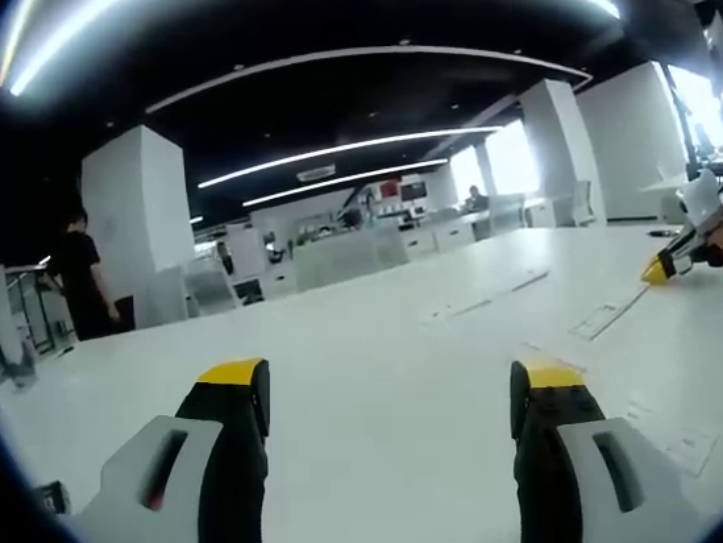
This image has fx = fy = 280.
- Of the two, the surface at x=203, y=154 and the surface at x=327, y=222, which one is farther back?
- the surface at x=327, y=222
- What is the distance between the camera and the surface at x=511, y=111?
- around 12.1 feet
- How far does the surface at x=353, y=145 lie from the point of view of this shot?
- around 13.8 feet
